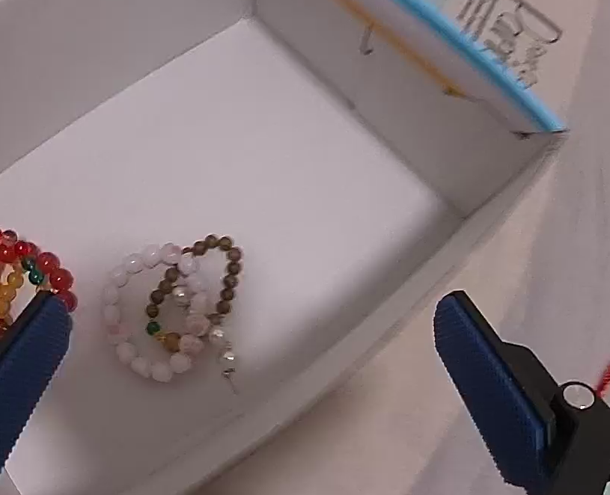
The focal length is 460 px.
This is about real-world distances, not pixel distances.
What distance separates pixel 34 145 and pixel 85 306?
0.393 ft

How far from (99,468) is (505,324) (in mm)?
262

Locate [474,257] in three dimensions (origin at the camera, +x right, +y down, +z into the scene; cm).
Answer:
(11.3, 0.9, 29.3)

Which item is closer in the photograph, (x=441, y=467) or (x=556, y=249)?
(x=441, y=467)

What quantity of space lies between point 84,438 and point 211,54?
0.272 metres

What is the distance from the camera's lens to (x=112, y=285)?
0.831 ft

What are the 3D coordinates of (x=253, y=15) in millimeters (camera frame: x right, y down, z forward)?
(-37, -177, 319)

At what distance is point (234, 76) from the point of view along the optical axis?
0.305m

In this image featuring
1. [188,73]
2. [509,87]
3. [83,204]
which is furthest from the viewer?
[188,73]

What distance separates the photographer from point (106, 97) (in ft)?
0.941

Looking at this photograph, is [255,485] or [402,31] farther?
[255,485]

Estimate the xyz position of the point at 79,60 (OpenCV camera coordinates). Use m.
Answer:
(-0.139, -0.113, 0.243)

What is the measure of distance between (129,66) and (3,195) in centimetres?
12.6

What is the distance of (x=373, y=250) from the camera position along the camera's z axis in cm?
27.9

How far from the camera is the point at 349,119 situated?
0.303 metres

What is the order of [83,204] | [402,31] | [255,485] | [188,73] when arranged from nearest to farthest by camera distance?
[402,31] → [255,485] → [83,204] → [188,73]

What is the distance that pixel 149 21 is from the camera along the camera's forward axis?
25.8 cm

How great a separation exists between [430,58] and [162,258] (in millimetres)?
184

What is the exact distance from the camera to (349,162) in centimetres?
29.4

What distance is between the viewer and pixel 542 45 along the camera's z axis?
376 mm

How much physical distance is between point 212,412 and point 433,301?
145 millimetres

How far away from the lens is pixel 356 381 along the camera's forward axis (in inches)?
10.26

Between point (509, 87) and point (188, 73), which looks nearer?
point (509, 87)
